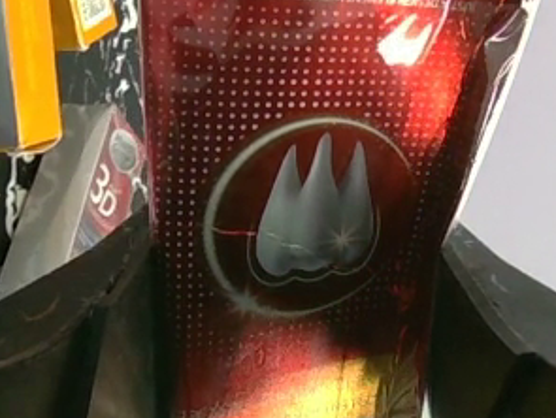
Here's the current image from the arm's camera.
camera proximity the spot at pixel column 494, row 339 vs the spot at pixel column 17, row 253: The spot at pixel column 494, row 339.
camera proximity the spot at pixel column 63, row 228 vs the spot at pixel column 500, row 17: The spot at pixel column 500, row 17.
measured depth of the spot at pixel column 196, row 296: 11.6 cm.
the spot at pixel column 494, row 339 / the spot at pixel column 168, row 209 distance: 5.0 cm.
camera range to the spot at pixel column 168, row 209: 10.9 cm.
